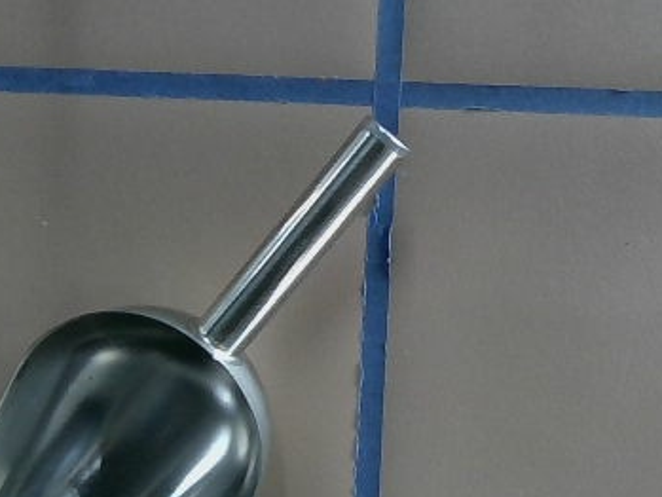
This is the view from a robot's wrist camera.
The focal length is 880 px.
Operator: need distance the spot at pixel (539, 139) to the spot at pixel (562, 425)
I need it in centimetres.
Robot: about 11.2 cm
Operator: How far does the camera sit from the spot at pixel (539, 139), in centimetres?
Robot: about 33.8 cm
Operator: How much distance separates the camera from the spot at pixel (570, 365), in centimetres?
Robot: about 33.5 cm
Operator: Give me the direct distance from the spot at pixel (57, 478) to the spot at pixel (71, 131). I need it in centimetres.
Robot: about 13.5 cm
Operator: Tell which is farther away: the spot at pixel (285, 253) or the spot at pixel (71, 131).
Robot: the spot at pixel (71, 131)
